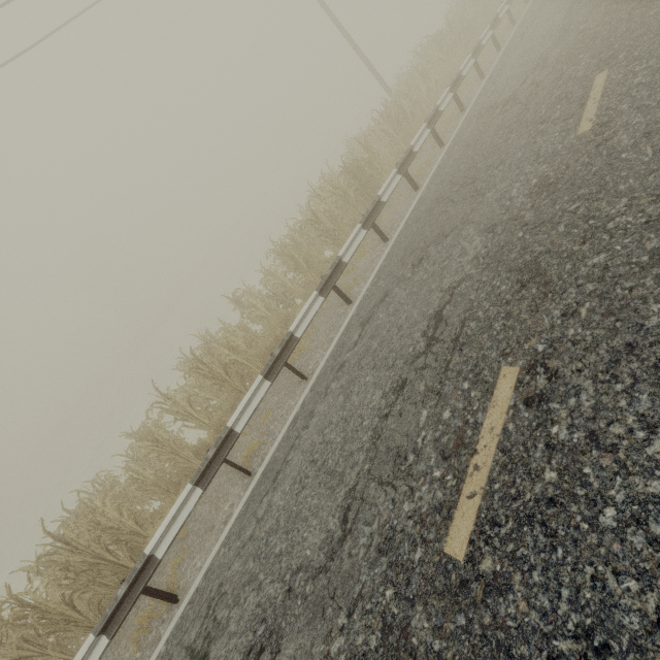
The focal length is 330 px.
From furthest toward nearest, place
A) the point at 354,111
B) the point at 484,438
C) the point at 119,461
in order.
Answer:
the point at 354,111, the point at 119,461, the point at 484,438

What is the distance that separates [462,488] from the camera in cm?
284

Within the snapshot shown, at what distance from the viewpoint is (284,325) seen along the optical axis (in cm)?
905

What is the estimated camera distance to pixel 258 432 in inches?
265

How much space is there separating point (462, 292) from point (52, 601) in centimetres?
844

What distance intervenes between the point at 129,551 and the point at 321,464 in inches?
188

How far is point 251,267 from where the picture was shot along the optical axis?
1048 inches

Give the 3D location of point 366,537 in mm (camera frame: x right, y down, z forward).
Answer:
(355, 2017, 3203)

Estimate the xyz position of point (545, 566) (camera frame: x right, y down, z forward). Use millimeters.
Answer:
(1406, 1548, 2158)

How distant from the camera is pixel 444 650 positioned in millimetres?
2246

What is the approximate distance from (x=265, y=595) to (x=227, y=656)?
2.20 feet

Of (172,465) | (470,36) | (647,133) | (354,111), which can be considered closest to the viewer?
(647,133)

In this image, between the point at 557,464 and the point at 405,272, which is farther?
the point at 405,272

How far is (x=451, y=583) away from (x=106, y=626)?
487cm

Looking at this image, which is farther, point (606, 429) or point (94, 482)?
point (94, 482)

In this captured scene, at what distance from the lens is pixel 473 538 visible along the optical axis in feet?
8.34

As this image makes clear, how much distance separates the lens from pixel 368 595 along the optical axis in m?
2.84

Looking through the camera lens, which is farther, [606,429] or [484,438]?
[484,438]

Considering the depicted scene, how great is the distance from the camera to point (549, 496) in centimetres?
238

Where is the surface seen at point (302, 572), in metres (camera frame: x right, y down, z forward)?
(-0.29, 2.57, 3.49)

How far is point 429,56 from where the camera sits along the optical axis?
1349 centimetres
